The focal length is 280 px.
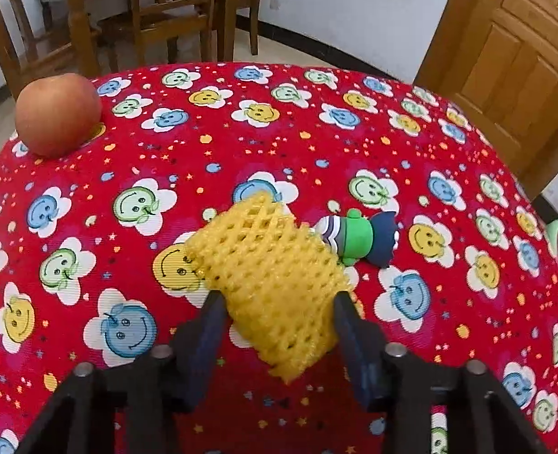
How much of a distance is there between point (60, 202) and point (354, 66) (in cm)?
178.4

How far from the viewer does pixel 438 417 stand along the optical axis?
9.8 cm

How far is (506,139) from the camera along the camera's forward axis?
1.215 meters

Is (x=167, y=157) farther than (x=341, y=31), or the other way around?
(x=341, y=31)

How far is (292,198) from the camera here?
6.46 inches

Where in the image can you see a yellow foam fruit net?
[271,284]

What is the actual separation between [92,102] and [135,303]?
6.33 inches

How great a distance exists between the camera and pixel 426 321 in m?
0.129

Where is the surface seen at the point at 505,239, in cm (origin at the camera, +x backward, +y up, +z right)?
(-17.3, -1.0, 18.5)

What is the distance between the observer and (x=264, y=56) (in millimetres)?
1538

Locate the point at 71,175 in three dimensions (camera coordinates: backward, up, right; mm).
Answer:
(-154, 36, -145)

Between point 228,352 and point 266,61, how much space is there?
5.760 feet

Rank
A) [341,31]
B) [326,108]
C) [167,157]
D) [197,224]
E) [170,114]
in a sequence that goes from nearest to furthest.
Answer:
[197,224]
[167,157]
[170,114]
[326,108]
[341,31]

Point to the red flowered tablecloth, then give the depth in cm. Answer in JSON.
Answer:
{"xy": [194, 143], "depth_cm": 18.2}

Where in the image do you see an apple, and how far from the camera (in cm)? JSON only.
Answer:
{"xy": [56, 114], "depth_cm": 13.9}

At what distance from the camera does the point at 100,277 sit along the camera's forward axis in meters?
0.120

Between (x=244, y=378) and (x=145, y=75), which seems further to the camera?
(x=145, y=75)

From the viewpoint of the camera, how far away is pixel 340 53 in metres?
1.495

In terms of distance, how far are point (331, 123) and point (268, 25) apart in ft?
6.640

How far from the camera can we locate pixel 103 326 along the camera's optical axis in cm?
10.7
